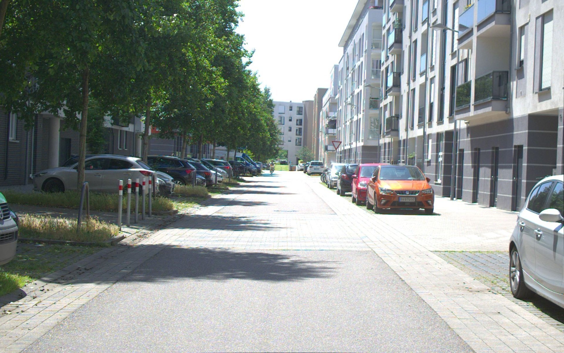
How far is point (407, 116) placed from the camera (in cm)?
6513

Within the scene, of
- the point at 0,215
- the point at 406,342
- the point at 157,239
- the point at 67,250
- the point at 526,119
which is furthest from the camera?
the point at 526,119

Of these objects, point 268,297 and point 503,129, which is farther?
point 503,129

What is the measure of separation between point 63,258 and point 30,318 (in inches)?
224

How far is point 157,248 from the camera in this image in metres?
17.2

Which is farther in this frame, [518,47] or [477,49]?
[477,49]

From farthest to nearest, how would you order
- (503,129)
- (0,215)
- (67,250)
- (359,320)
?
(503,129) → (67,250) → (0,215) → (359,320)

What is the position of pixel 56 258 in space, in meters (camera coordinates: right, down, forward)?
(-3.32, 1.26, 14.94)

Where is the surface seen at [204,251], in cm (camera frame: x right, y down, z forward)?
(-124, 128, 1655)

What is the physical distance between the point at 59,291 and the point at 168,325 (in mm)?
2925

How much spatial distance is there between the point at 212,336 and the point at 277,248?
873 centimetres

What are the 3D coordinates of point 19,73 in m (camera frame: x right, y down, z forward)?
(-4.99, -1.89, 19.27)

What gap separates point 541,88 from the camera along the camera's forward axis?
3008 cm

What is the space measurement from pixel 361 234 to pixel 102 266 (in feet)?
24.4

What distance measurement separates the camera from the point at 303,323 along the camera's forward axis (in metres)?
9.31

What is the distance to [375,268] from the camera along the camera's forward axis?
14.4 meters

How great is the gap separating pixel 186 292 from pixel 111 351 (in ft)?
11.5

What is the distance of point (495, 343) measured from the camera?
336 inches

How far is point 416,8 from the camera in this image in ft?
207

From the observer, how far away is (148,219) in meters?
24.0

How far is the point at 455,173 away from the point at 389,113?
33.1m

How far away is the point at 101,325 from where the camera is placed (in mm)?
9112

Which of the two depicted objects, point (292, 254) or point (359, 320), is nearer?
point (359, 320)
